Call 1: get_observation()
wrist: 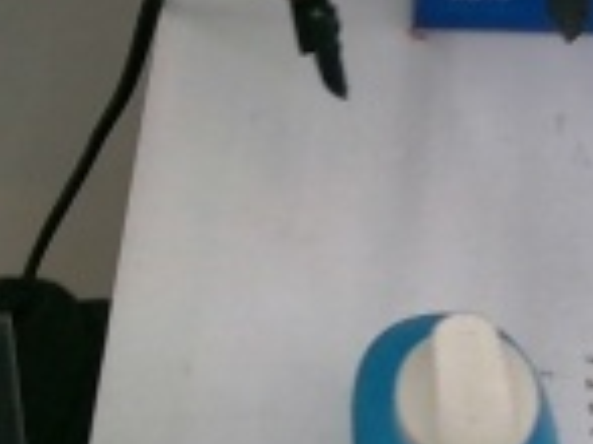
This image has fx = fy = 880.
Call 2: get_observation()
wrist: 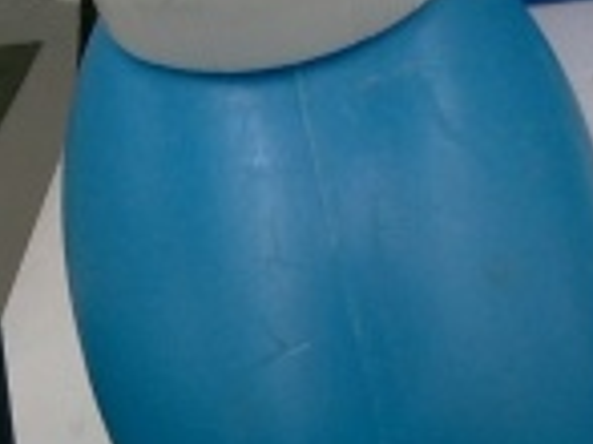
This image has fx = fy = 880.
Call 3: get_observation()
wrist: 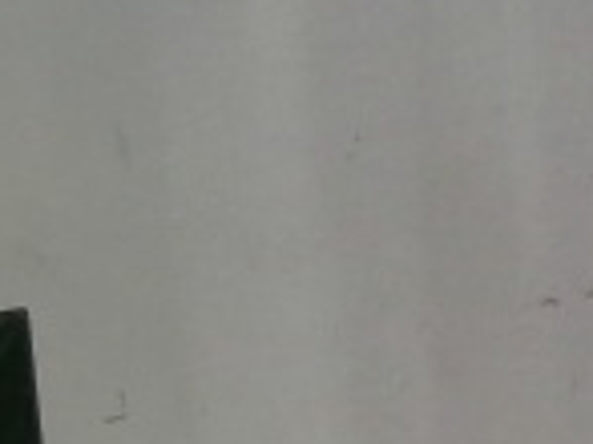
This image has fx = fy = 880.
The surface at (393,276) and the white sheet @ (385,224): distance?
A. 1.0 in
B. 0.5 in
B
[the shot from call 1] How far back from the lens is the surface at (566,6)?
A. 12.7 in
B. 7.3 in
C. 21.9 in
A
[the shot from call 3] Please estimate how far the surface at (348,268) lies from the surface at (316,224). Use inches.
0.5 in
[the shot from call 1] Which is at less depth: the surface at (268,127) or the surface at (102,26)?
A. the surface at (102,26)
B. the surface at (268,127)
B
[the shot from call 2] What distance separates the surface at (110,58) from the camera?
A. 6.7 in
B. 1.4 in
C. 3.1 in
C
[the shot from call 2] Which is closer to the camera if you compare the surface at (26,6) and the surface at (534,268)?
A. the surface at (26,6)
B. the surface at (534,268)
B
